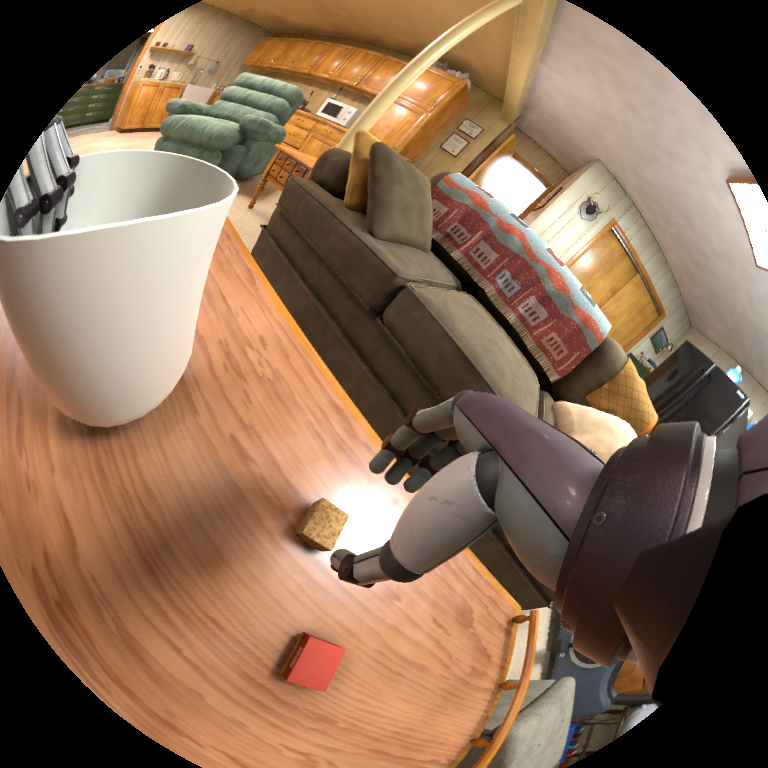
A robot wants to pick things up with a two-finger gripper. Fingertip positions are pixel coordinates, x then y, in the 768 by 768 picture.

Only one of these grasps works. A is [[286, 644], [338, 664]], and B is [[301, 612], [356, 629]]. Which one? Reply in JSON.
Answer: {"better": "A", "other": "misses"}

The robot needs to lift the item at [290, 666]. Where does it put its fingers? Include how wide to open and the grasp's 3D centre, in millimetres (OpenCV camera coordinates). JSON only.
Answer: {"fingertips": [[281, 649], [338, 669]], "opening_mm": 62, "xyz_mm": [-68, 255, 128]}

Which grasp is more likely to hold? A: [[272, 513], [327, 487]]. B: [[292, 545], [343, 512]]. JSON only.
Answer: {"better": "B", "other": "slips"}

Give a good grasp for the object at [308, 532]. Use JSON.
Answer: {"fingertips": [[295, 510], [341, 540]]}

